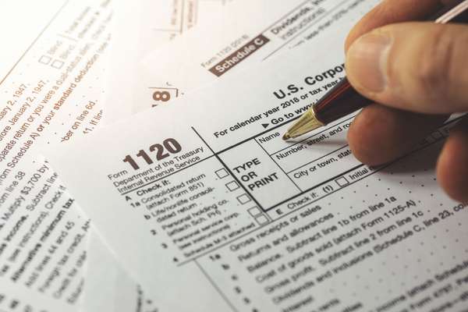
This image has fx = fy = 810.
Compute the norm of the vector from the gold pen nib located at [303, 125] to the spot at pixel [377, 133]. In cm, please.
2.2 centimetres
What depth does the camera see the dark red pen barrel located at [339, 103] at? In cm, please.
22.6 centimetres
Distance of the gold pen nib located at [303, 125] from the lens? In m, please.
0.234 metres
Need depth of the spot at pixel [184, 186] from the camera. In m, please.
0.228 metres
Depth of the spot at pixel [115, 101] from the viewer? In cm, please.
25.6 centimetres
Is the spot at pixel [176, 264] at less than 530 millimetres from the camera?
yes
